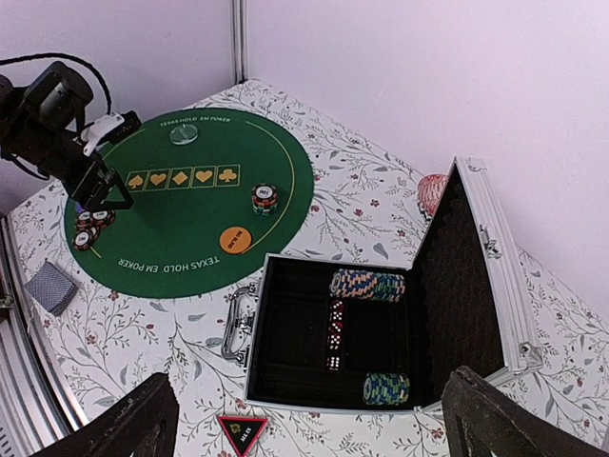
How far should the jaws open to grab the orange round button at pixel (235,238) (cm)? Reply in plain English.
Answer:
For the orange round button at pixel (235,238), the width is 4.9 centimetres.
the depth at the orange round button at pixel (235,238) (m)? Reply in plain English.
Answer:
From the viewpoint of this photo, the orange round button at pixel (235,238) is 0.491 metres away.
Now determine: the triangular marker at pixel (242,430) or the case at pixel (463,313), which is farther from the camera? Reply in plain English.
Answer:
Of the pair the triangular marker at pixel (242,430) and the case at pixel (463,313), the one farther out is the triangular marker.
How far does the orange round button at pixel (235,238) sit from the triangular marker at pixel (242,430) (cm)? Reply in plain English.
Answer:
The actual distance between the triangular marker at pixel (242,430) and the orange round button at pixel (235,238) is close to 27.9 centimetres.
